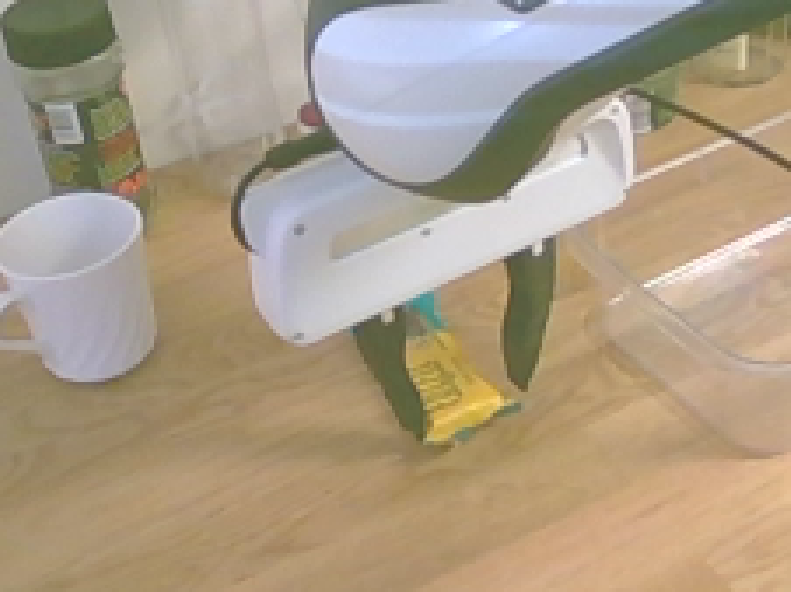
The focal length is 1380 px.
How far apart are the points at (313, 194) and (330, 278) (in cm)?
4.4
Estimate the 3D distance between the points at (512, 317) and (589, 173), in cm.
9.8
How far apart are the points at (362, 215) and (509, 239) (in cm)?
8.7
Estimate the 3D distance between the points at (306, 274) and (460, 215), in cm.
8.0
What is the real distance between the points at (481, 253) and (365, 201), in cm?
7.7
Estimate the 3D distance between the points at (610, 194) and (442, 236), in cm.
9.8
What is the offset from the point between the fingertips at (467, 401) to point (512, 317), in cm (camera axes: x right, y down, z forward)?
2.4, -4.5, -0.4
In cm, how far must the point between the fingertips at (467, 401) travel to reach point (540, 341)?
5.1
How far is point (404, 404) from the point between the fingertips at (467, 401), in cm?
5.2
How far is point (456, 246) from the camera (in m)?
0.652
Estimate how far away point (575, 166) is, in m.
0.668
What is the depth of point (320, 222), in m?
0.601
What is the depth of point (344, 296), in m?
0.629
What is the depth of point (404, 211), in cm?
62.8
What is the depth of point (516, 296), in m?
0.717
